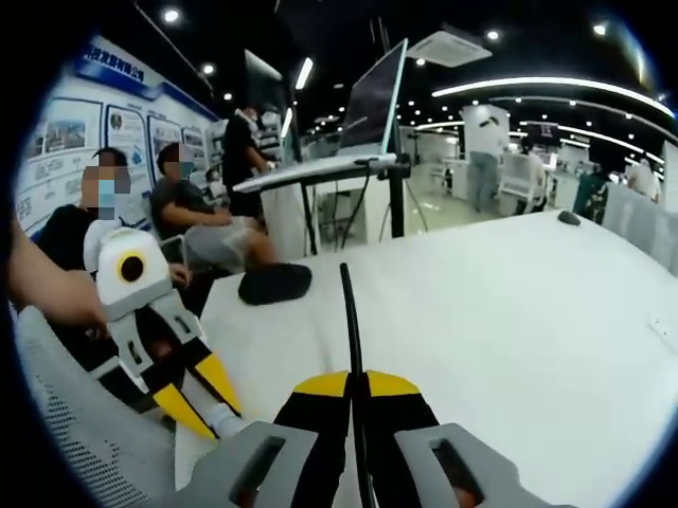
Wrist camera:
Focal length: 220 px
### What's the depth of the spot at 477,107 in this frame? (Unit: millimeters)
Estimated at 3069 millimeters.

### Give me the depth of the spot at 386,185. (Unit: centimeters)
Somewhere near 175.7 centimeters.

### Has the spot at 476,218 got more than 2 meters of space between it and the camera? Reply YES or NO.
YES

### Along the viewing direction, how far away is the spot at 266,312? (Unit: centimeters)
24.8 centimeters from the camera.

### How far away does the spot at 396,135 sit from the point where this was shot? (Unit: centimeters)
46.4 centimeters or so.

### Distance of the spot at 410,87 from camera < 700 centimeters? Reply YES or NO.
YES

